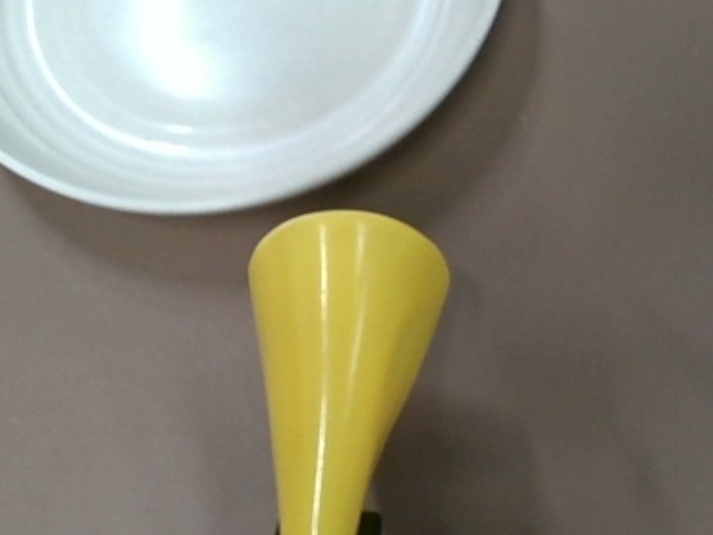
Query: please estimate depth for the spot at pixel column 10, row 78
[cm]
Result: 25.0 centimeters
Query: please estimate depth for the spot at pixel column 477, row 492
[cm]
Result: 20.9 centimeters
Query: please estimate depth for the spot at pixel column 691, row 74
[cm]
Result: 23.8 centimeters
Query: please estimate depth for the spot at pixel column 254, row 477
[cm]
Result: 21.6 centimeters
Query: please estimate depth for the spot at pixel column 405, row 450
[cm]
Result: 21.4 centimeters
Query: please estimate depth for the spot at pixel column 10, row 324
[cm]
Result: 23.7 centimeters
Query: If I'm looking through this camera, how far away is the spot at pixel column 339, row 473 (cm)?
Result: 12.4 centimeters
